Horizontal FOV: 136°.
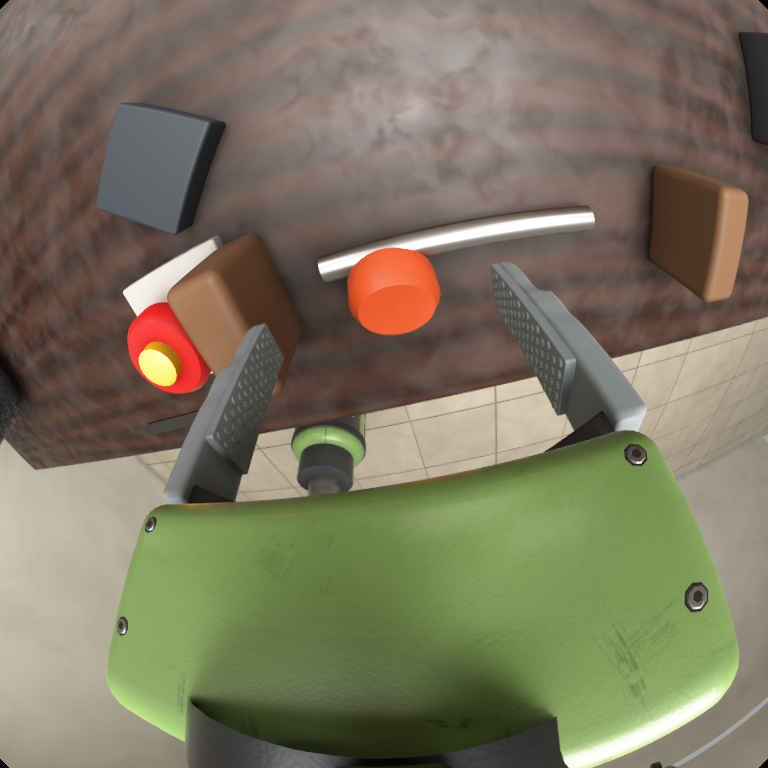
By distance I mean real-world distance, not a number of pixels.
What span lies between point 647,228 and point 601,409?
28.8 centimetres

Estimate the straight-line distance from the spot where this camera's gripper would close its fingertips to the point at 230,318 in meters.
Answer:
0.094

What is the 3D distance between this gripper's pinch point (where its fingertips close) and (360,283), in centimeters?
7.8

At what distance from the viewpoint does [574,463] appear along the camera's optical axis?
4.2cm

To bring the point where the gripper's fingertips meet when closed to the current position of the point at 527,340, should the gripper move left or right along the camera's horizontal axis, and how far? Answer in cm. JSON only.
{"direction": "right", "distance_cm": 5.1}

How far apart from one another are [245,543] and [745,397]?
136.41 inches

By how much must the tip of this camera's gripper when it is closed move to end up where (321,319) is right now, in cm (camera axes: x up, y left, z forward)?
(2.5, 5.3, 13.5)

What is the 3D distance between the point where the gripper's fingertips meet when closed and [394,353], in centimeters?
16.2

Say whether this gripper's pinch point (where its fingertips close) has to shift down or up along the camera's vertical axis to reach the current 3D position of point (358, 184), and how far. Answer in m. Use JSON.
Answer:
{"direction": "up", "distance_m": 0.112}

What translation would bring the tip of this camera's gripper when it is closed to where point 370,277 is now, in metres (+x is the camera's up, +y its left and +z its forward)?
(0.038, 0.007, 0.063)

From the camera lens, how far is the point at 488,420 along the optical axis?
1.483 m

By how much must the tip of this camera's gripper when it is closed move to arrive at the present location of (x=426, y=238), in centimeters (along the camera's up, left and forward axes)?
(7.1, -3.2, 7.0)

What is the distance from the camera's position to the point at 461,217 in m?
0.220

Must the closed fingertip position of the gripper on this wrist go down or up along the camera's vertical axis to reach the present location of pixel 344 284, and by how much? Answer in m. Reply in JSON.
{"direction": "up", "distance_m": 0.050}

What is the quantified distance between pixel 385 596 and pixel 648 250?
35.7cm

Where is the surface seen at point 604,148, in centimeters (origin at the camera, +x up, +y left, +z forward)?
(19.0, -17.8, 16.8)

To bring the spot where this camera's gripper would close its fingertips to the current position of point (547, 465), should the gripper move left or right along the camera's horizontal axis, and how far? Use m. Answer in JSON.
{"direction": "right", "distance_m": 0.027}

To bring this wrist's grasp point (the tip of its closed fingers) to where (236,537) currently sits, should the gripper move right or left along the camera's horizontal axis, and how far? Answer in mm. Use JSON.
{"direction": "left", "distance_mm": 23}

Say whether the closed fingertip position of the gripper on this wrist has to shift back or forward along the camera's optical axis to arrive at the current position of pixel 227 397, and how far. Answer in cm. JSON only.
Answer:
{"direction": "back", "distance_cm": 3.7}

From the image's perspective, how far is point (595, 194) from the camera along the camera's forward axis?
0.197 m
